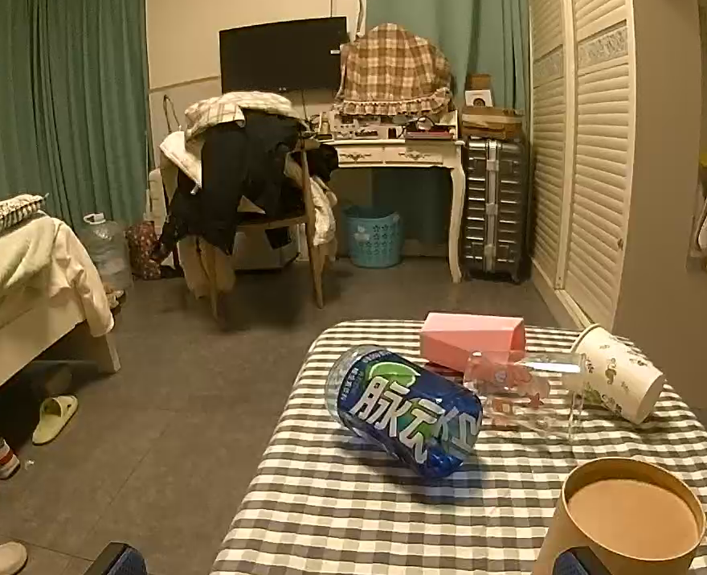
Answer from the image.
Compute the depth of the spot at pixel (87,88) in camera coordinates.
approx. 292.1 cm

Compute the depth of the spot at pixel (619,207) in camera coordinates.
approx. 129.6 cm

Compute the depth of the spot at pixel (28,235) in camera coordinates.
approx. 118.9 cm

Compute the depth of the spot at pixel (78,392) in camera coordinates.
approx. 151.6 cm

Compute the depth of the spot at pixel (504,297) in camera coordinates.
approx. 221.7 cm

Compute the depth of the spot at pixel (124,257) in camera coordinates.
approx. 265.7 cm

